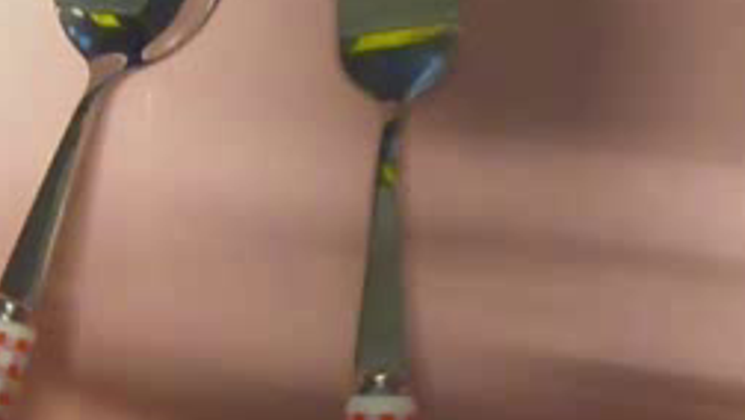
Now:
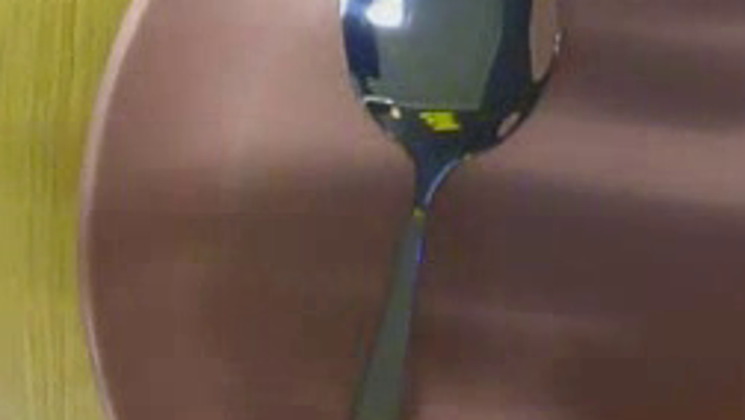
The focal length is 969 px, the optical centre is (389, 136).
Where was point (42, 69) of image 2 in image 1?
out of view
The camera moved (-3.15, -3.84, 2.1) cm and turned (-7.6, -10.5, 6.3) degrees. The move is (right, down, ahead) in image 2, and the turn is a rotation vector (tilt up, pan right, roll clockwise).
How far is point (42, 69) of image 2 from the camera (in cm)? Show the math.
In image 1: out of view, so can't triangulate
Depth by eye ≈ 21.2 cm
